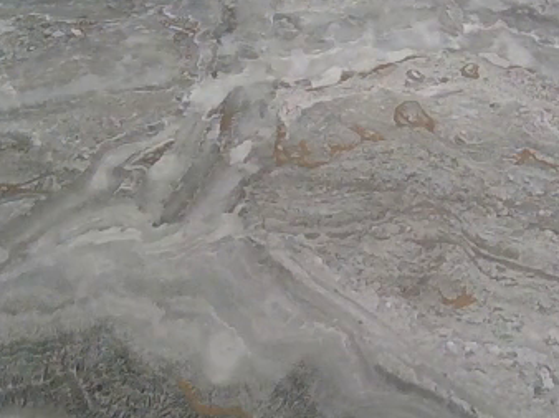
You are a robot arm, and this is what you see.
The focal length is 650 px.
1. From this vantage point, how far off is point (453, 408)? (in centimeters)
15.8 cm.
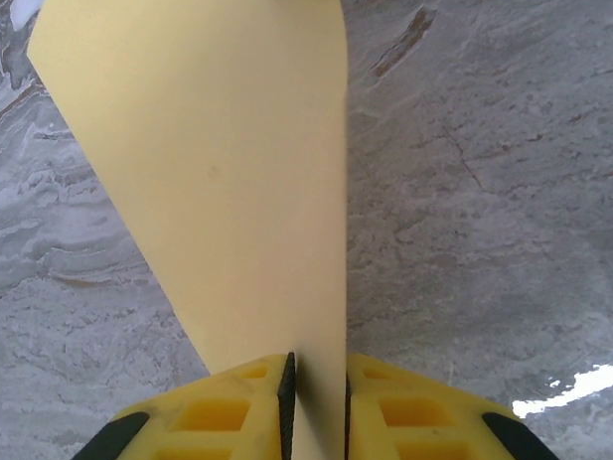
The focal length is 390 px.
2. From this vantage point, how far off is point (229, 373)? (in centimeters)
7.8 cm.
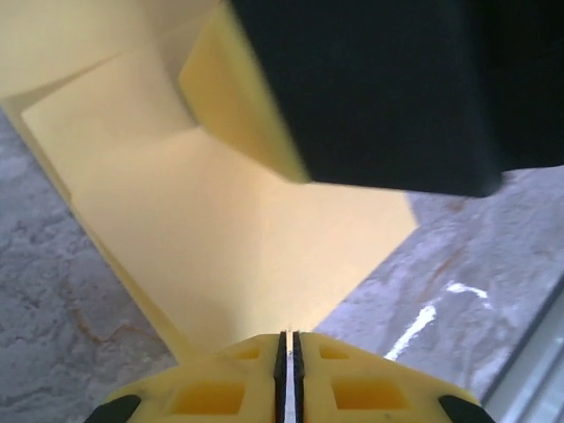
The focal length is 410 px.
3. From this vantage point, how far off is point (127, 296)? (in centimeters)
9.7 cm.
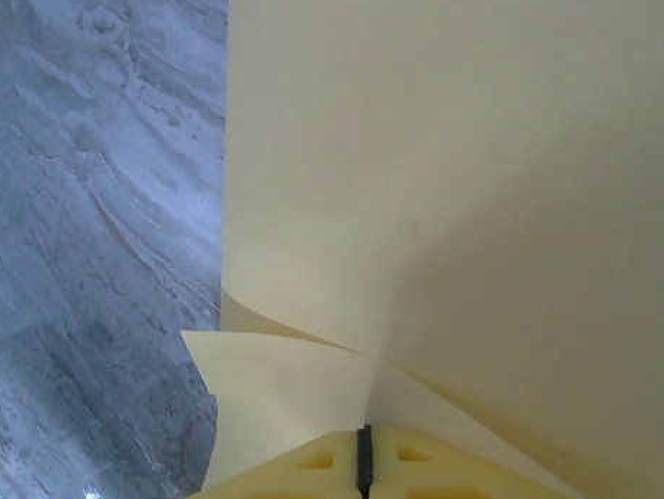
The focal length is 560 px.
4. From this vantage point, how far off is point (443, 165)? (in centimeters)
7.5 cm.
